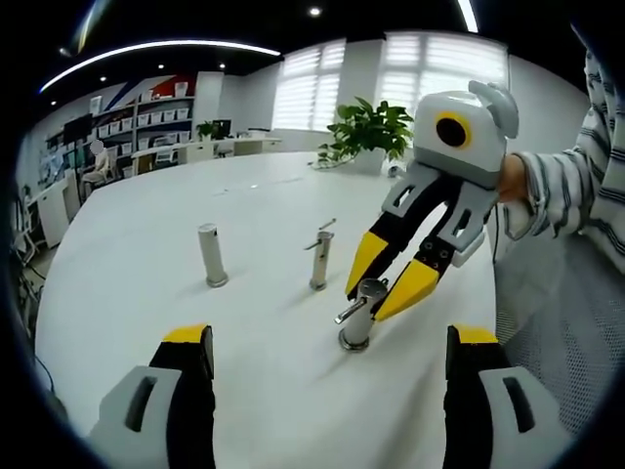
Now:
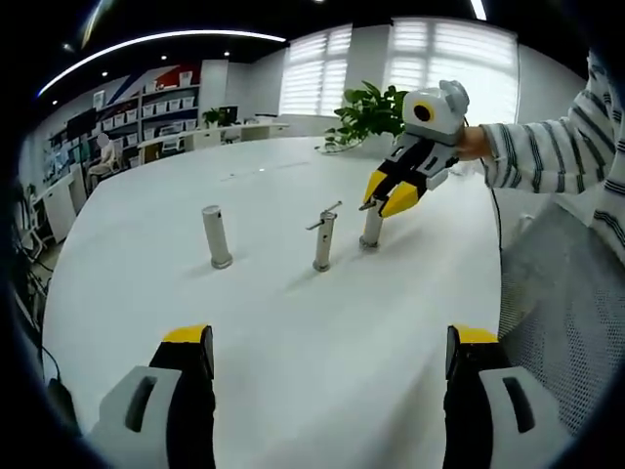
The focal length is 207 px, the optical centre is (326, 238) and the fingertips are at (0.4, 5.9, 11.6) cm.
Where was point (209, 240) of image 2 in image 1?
[204, 258]
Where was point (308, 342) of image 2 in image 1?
[306, 360]
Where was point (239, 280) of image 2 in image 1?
[236, 299]
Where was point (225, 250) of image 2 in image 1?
[220, 269]
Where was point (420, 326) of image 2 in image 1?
[418, 338]
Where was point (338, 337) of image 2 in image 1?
[336, 355]
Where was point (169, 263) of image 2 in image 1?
[163, 279]
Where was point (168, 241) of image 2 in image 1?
[162, 257]
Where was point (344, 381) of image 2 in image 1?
[344, 396]
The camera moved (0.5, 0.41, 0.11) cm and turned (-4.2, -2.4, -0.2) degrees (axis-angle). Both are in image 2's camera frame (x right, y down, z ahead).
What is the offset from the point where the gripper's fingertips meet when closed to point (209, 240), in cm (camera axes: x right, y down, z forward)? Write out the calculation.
In image 1: (204, 258)
Lens distortion: too large to triangulate
Depth by eye ≈ 18.4 cm
Right of the camera ≈ -11.8 cm
Down from the camera ≈ 0.1 cm
Offset = (right, down, depth) − fingertips = (-11.8, 0.1, 18.4) − (0.4, 5.9, 11.6) = (-12.2, -5.8, 6.8) cm
Is that point where the fingertips would close? no
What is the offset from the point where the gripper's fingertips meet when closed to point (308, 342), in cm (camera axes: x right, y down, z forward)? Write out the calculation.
In image 1: (306, 360)
Lens distortion: too large to triangulate
Depth by eye ≈ 14.7 cm
Right of the camera ≈ -1.4 cm
Down from the camera ≈ 8.1 cm
Offset = (right, down, depth) − fingertips = (-1.4, 8.1, 14.7) − (0.4, 5.9, 11.6) = (-1.8, 2.2, 3.1) cm
Is that point where the fingertips would close? no
